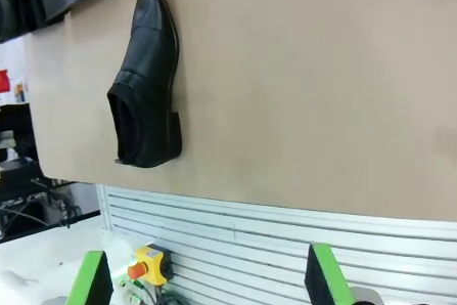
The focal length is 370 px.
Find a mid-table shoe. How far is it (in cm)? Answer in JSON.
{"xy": [146, 81], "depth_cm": 50.6}
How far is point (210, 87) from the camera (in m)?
0.511
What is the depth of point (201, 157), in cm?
54.9
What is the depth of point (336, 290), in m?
0.113
